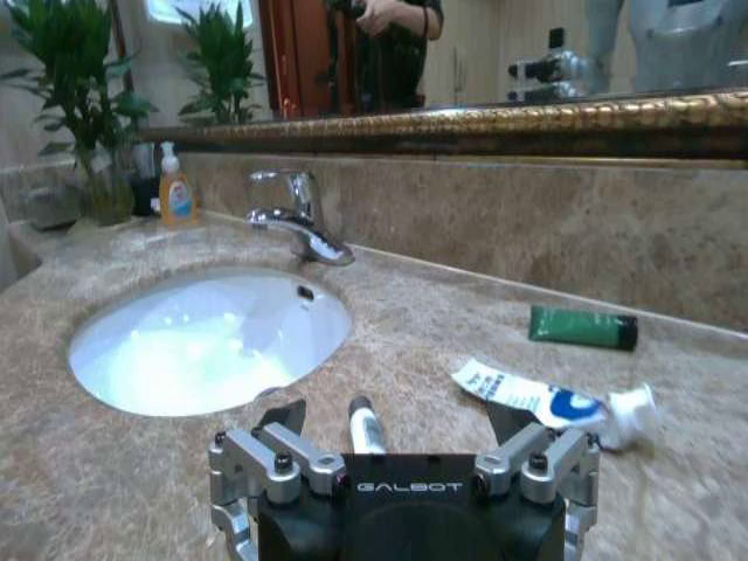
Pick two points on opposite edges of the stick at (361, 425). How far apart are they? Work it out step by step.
Real size: about 2.2 cm
Edge pixels: (350, 428), (379, 422)
Apparent size = sqrt((379 - 350)^2 + (428 - 422)^2) = 30 px
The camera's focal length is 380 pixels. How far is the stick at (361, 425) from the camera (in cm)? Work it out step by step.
Distance = focal length * real size / apparent size = 380 * 2.2 / 30 = 27.9 cm
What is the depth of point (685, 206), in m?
0.389
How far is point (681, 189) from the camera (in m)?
0.388
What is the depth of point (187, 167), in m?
0.976
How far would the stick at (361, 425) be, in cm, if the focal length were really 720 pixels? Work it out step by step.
Distance = focal length * real size / apparent size = 720 * 2.2 / 30 = 52.8 cm
